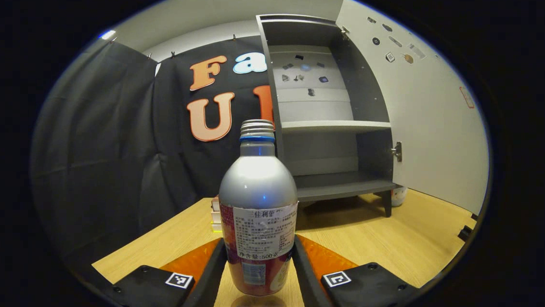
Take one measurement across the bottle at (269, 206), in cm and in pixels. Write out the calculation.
True size ≈ 5.5 cm
Edge pixels: (220, 211), (297, 204)
Apparent size = √((297 - 220)² + (211 - 204)²) = 77 px
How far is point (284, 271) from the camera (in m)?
0.110
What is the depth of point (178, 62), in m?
0.818
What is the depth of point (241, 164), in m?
0.108
